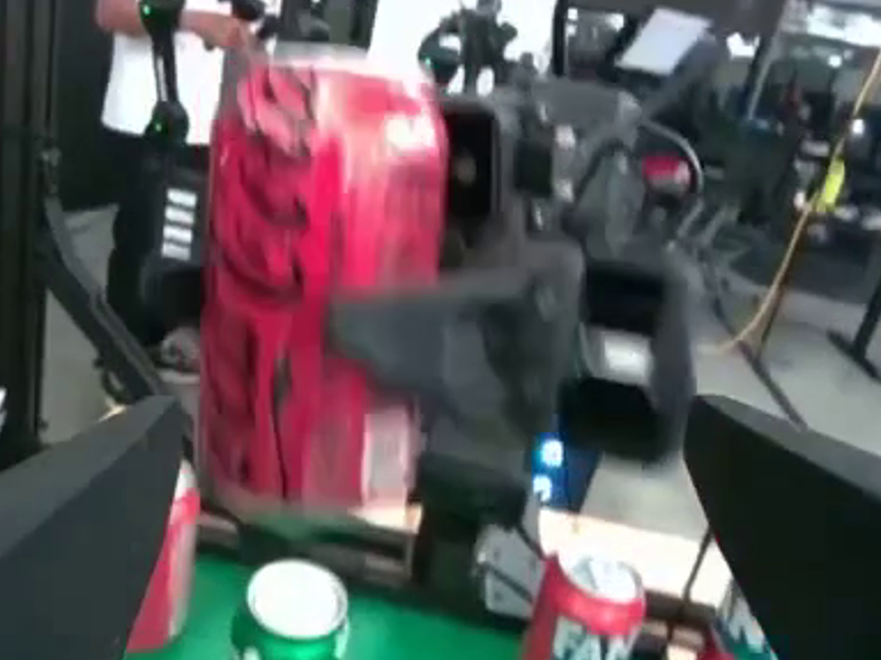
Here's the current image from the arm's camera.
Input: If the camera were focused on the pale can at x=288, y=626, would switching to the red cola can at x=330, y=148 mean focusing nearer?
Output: Yes.
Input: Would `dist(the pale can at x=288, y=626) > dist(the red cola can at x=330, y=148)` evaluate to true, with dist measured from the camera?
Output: Yes.
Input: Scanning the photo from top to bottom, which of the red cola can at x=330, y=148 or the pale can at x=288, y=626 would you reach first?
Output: The red cola can.
